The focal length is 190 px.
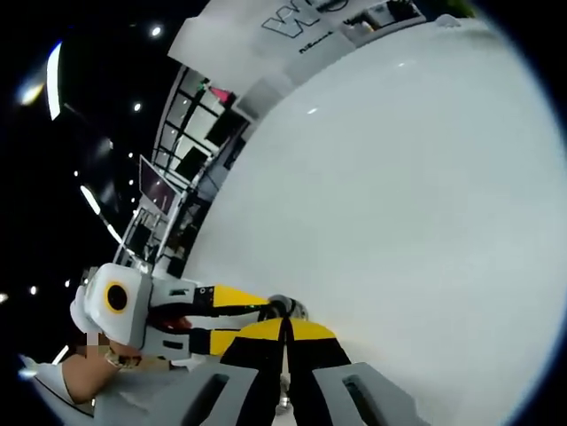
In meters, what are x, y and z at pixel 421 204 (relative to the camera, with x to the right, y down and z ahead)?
(0.098, -0.016, 0.109)

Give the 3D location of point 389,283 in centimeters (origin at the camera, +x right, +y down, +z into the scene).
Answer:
(6.6, 3.6, 10.3)

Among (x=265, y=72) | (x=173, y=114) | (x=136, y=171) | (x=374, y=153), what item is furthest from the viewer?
(x=136, y=171)

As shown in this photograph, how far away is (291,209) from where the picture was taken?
9.29 inches

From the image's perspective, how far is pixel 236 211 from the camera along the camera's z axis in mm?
393

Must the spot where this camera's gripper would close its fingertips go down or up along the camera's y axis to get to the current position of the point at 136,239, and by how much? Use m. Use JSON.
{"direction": "down", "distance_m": 0.179}

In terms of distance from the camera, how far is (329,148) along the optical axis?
24.2cm

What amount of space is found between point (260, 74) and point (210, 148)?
248.0 centimetres

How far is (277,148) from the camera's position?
0.417m

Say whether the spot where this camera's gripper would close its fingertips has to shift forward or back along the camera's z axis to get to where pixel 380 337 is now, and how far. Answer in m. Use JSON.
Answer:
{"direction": "back", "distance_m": 0.038}

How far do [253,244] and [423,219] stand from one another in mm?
213

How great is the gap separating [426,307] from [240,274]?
22.4 centimetres

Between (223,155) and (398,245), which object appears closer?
(398,245)

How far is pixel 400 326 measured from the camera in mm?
83

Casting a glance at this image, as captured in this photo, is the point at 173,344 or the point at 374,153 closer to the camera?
the point at 173,344

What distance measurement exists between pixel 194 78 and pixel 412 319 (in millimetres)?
3862

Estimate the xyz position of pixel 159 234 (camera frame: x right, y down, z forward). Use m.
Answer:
(-3.227, 0.206, 3.984)

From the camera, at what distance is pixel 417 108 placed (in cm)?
14.5

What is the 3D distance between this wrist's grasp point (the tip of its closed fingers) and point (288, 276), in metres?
0.054

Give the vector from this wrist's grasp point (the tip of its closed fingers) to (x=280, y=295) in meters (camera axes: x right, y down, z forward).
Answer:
(-0.008, -0.006, 0.019)

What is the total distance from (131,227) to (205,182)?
4.161 m

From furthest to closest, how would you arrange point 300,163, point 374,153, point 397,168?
point 300,163, point 374,153, point 397,168

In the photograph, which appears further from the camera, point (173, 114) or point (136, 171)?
point (136, 171)

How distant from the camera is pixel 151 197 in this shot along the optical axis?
73.9 centimetres

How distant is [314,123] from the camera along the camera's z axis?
1.101ft

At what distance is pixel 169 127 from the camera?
316.3 centimetres

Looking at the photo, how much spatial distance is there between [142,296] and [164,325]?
4.5 cm
